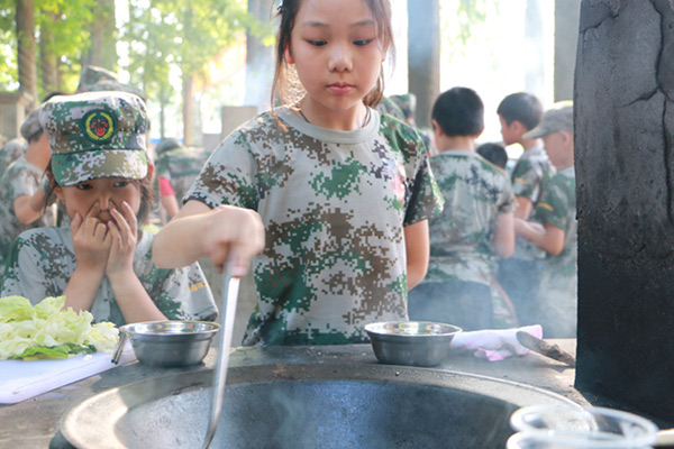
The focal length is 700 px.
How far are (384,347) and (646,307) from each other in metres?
0.69

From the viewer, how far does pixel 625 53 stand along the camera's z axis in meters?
1.56

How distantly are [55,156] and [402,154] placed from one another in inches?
55.1

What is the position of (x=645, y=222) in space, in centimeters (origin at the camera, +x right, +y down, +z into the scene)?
(67, 0, 152)

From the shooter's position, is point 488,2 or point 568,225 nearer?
point 568,225

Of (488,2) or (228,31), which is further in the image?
(228,31)

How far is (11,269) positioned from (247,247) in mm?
1701

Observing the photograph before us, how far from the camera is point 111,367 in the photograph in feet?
6.54

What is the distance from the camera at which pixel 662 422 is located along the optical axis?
1448 mm

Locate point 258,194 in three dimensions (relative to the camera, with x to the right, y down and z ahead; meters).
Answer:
(-0.26, -0.10, 2.30)

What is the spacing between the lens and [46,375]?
1791mm

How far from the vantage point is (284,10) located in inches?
93.0

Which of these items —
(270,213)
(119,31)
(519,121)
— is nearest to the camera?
(270,213)

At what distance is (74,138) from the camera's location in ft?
9.13

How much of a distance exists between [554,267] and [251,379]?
13.3 feet

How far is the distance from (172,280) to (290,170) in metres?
0.96

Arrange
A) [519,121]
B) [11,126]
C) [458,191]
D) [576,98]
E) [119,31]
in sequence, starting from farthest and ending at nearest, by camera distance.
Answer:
[119,31] → [11,126] → [519,121] → [458,191] → [576,98]

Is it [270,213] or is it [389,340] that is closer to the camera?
[389,340]

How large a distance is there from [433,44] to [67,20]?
8.51 metres

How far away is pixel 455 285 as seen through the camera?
462 centimetres

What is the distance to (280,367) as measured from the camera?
6.11 ft

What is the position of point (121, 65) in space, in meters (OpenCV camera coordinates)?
(-7.22, -5.34, 23.42)

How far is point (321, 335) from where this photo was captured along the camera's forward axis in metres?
2.34
